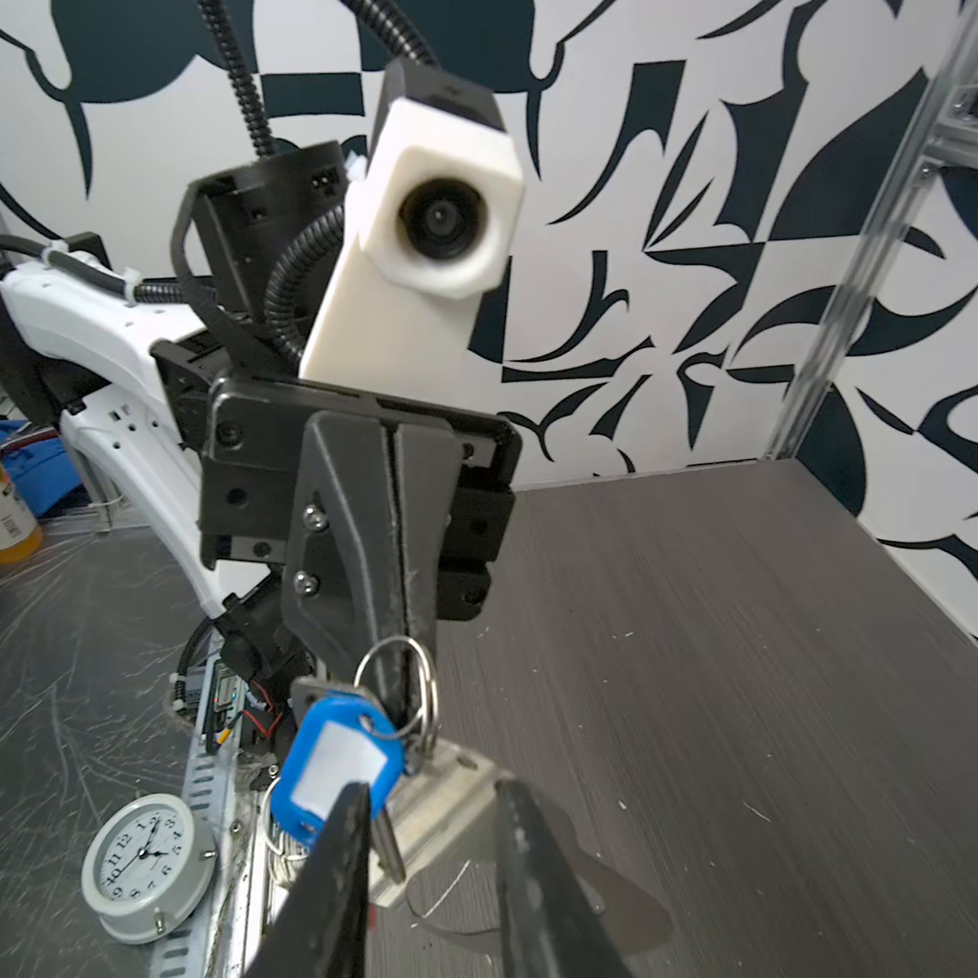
### To focus on the blue key tag seen at [344, 748] instead of the round clock, should a photographer set the lens farther or nearer? Format: JSON
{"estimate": "nearer"}

### Once the image is turned upside down by a half-turn rotation, is the round clock on the right or left of the blue key tag seen at [344, 748]? Format: JSON
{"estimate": "right"}

### Would a person facing the camera see the blue key tag seen at [344, 748] to the left of the round clock? Format: JSON
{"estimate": "yes"}

